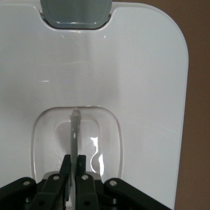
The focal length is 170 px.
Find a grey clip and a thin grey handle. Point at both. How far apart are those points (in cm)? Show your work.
Grey clip: at (75, 13), depth: about 15.3 cm
Thin grey handle: at (74, 127), depth: about 16.0 cm
Difference across the image: about 10.4 cm
Depth difference = 16.0 - 15.3 = 0.7 cm
Straight-line distance = sqrt(difference across the image^2 + depth difference^2) = sqrt(10.4^2 + 0.7^2) = 10.4 cm
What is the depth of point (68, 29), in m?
0.155
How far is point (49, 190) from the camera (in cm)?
10.2
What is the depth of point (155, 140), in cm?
17.7
